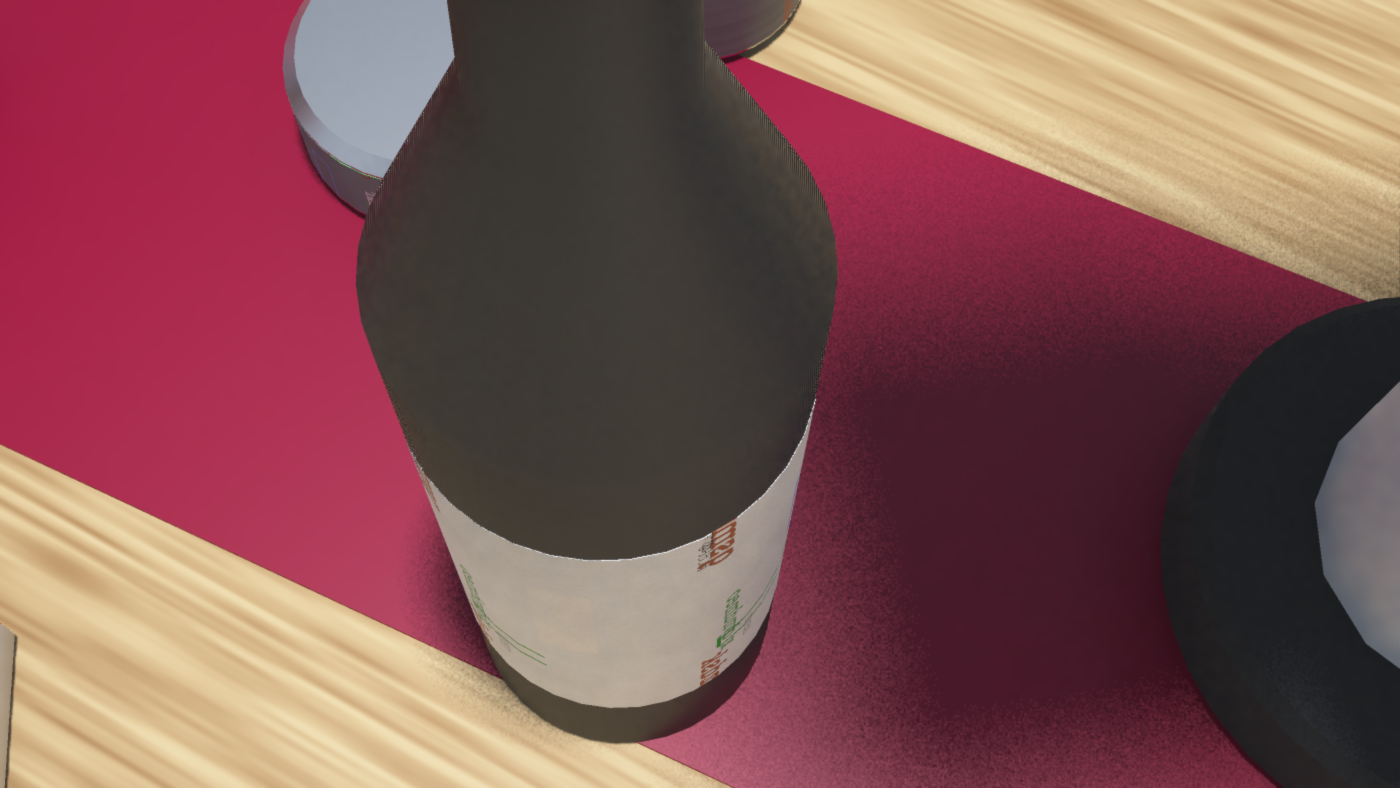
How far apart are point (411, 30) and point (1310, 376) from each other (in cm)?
26.1

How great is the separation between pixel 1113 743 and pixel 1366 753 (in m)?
0.061

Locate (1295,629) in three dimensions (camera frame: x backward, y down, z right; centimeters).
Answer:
(-38.9, 5.7, 14.3)

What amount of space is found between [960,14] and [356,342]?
0.213 m

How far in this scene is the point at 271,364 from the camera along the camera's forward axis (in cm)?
45.1

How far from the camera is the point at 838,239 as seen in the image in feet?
1.542

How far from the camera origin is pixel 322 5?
45.7 cm

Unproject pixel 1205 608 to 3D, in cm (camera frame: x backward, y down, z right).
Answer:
(-39.6, 5.3, 12.4)

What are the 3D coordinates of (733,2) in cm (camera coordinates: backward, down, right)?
(-46.6, -11.3, 1.0)

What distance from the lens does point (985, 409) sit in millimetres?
449

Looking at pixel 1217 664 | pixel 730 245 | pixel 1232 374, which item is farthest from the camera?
pixel 1232 374

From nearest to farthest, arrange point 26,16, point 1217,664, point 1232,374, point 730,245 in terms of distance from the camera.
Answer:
point 730,245 < point 1217,664 < point 1232,374 < point 26,16

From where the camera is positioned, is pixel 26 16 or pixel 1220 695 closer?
pixel 1220 695

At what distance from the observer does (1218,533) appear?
1.308 ft

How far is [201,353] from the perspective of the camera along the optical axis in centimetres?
45.2

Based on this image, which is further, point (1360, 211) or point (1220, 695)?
point (1360, 211)

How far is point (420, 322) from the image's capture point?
23.2 centimetres

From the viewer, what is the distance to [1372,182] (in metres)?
0.483

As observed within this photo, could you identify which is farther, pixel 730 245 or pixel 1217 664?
pixel 1217 664

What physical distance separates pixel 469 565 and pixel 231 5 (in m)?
0.262

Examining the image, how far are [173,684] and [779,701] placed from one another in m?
0.156

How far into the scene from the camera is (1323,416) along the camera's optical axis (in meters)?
0.412

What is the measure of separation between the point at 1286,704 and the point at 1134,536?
67 millimetres
